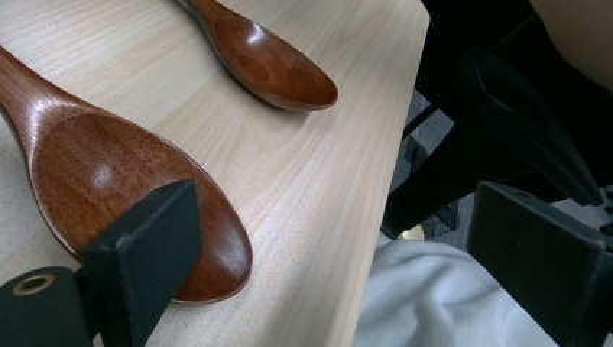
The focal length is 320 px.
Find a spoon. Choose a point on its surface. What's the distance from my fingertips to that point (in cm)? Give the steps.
Where the fingertips would meet: pixel (333, 194), depth ≈ 11.4 cm
Spoon: pixel (99, 162), depth ≈ 7.5 cm
Forward = object depth − fingertip depth = 7.5 − 11.4 = -3.9 cm
Right of the fingertips ≈ -5.9 cm
Down from the fingertips ≈ -1.0 cm
Straight-line distance = √(forward² + right² + down²) = √((-3.9)² + (-5.9)² + (-1.0)²) = 7.1 cm
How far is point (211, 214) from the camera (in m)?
0.091
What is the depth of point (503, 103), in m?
0.283
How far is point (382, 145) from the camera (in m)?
0.186
